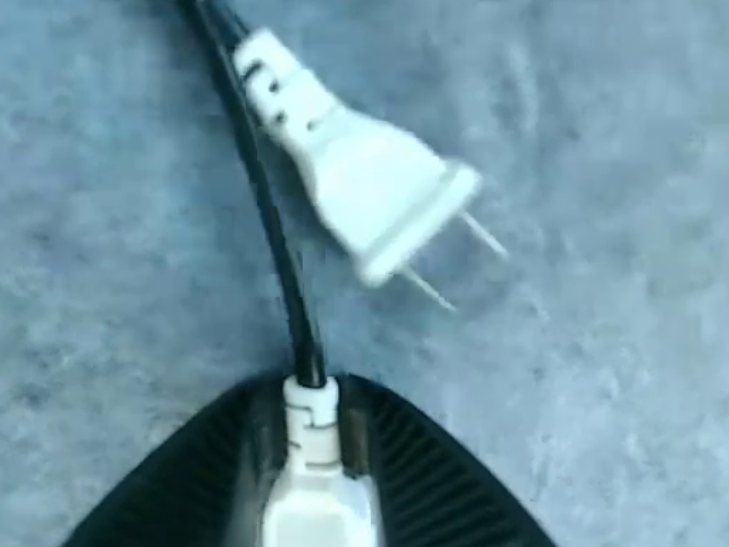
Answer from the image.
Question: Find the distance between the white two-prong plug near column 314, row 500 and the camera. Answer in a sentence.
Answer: The white two-prong plug near column 314, row 500 appears at a camera distance of 11.6 cm.

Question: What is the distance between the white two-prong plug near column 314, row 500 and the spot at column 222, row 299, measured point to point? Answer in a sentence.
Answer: distance from the white two-prong plug near column 314, row 500 to the spot at column 222, row 299 is roughly 4.0 cm

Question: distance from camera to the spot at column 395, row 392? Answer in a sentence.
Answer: The camera sees the spot at column 395, row 392 at a depth of 12.0 cm.

